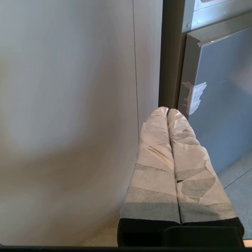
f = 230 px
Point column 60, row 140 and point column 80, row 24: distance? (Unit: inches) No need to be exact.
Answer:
My estimate is 9 inches.
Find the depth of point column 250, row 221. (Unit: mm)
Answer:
910 millimetres.
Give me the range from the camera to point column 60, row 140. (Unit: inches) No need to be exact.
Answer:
Around 19 inches.
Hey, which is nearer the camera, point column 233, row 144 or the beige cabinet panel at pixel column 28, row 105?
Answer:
It looks like the beige cabinet panel at pixel column 28, row 105 is nearer.
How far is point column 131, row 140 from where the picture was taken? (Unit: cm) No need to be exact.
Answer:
Somewhere near 63 centimetres.
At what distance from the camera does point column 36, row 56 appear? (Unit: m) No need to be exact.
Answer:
Maybe 0.35 metres.
